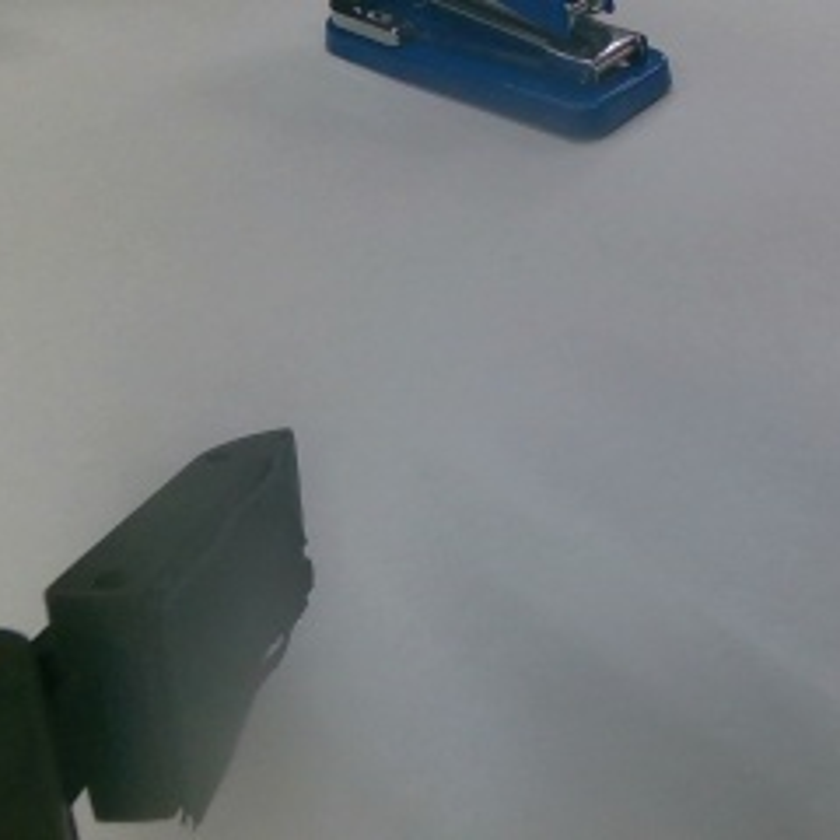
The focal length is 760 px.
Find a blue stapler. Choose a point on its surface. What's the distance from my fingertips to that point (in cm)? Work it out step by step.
Where the fingertips would meet: pixel (591, 463), depth ≈ 11.2 cm
Blue stapler: pixel (523, 57), depth ≈ 24.5 cm
Ahead = object depth − fingertip depth = 24.5 − 11.2 = 13.3 cm
Right of the fingertips ≈ -1.1 cm
Down from the fingertips ≈ -12.3 cm
Straight-line distance = √(ahead² + right² + down²) = √(13.3² + (-1.1)² + (-12.3)²) = 18.1 cm
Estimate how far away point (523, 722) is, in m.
0.127
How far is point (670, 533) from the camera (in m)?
0.148
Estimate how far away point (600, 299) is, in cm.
19.3
